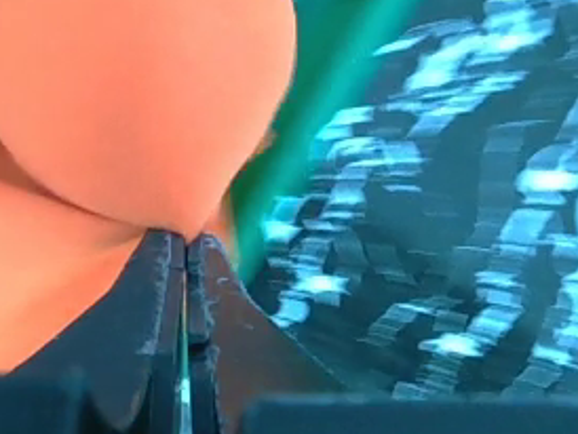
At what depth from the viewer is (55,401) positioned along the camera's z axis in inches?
1.37

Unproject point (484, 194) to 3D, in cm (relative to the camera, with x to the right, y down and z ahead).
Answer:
(10.1, -1.2, 44.5)

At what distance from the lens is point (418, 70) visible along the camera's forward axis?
1.403 feet

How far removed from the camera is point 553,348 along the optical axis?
465 millimetres

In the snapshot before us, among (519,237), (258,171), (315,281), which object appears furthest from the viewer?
(519,237)

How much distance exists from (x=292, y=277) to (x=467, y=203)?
0.104 metres

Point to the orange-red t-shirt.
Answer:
[91, 64]

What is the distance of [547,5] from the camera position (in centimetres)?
45.1

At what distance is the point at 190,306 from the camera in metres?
0.106

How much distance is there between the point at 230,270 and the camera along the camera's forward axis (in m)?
0.121

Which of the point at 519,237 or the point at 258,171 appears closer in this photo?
the point at 258,171

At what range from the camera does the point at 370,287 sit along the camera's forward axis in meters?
0.424

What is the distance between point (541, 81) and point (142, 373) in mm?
410

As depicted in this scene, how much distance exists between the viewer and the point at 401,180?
1.402 ft

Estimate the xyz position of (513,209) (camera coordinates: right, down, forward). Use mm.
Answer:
(118, -5, 452)

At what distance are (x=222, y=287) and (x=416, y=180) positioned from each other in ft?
1.077

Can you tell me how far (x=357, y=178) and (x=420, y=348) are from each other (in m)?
0.094

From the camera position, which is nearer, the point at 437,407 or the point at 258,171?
the point at 437,407
